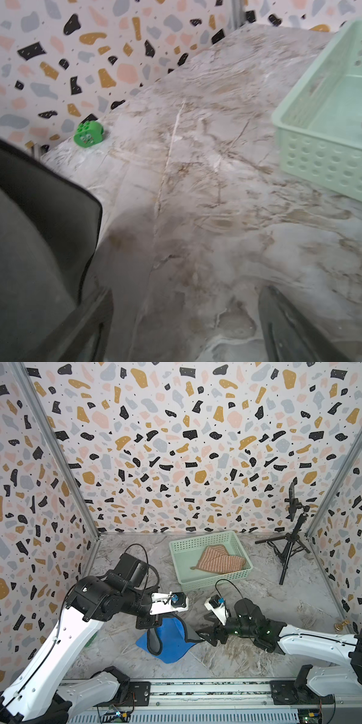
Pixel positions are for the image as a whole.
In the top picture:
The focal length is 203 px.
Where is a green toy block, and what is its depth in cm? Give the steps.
Pixel: (88, 135)
Opposite edges: (73, 138), (103, 129)
Size in pixels = √((103 - 73)² + (138 - 129)²) = 31 px
Actual size ≈ 6.8 cm
Distance = focal length × actual size / size in pixels = 203 × 6.8 / 31 = 44.5 cm
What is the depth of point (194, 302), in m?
0.219
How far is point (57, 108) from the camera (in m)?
0.550
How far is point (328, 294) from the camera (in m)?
0.191
